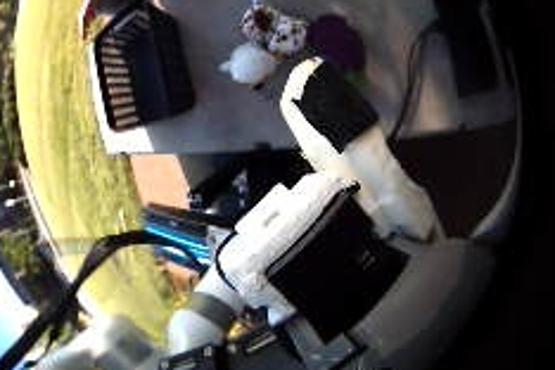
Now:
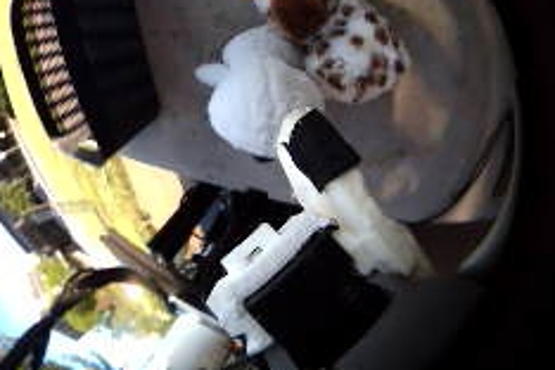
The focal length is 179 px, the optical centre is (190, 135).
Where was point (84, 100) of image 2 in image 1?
[164, 79]
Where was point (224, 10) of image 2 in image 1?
[228, 43]
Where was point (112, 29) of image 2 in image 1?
[174, 53]
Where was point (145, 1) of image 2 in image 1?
[188, 43]
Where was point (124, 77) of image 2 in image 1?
[179, 77]
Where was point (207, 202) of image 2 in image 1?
[229, 177]
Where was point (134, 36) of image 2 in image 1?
[182, 60]
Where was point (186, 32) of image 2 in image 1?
[210, 55]
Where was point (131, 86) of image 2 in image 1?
[182, 83]
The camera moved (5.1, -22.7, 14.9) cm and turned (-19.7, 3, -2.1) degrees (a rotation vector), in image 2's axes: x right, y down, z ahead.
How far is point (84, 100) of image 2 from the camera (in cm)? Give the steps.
In image 1: (164, 79)
Lens distortion: too large to triangulate
Depth by eye ≈ 19.2 cm
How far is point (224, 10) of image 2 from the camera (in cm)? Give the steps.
In image 1: (228, 43)
Lens distortion: too large to triangulate
Depth by eye ≈ 18.8 cm
